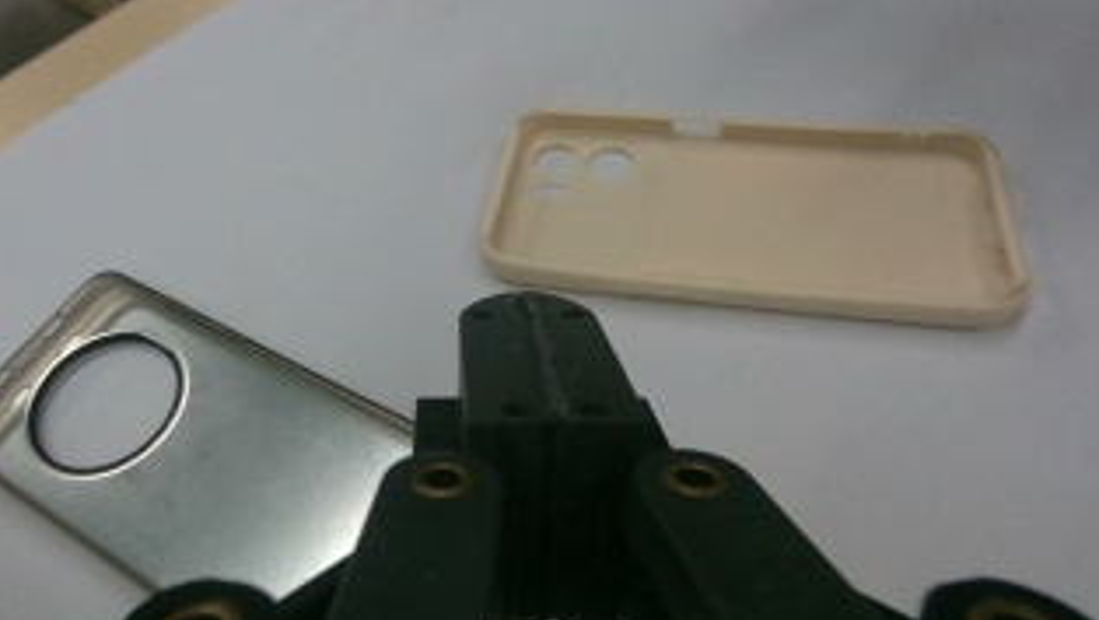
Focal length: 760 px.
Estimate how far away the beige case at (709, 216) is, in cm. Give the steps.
Real size ~ 16.9 cm
Edge pixels: (492, 206), (1013, 230)
Size in pixels = sqrt((1013 - 492)**2 + (230 - 206)**2) = 522 px
Depth = focal length * real size / size in pixels = 760 * 16.9 / 522 = 24.6 cm
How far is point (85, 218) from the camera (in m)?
0.32
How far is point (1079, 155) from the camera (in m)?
0.26
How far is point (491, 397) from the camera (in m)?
0.08
